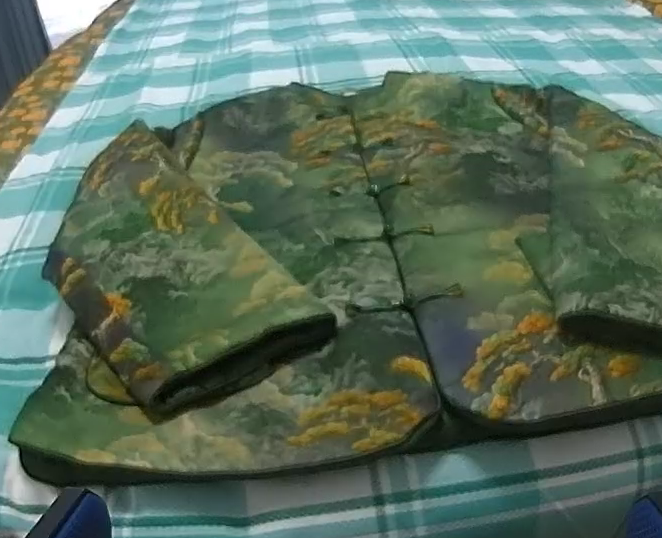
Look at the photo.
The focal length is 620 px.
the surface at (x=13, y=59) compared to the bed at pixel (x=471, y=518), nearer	The bed at pixel (x=471, y=518).
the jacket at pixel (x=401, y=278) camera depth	47.5 cm.
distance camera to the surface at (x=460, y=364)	37.6 cm.
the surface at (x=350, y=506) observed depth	34.2 cm.
